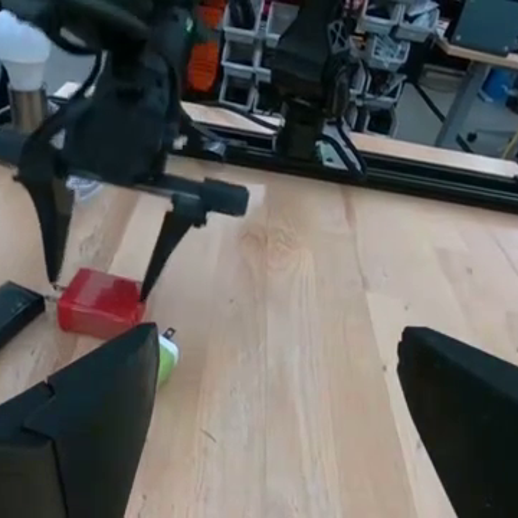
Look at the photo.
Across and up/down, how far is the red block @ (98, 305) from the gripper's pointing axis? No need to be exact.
107 millimeters left, 92 millimeters down.
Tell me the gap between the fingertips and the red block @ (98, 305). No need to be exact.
250 millimeters.
